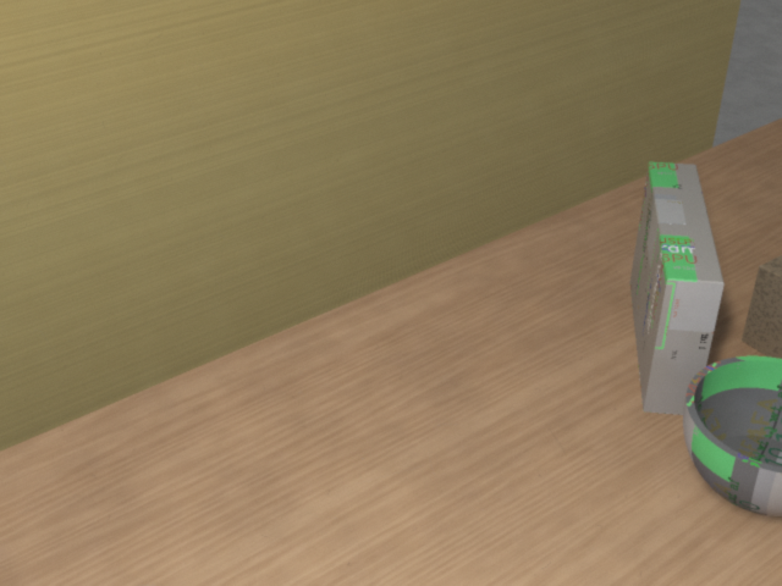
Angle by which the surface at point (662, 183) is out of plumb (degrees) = 90
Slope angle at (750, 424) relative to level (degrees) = 54
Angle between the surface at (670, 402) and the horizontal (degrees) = 90
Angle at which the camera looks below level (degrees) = 34
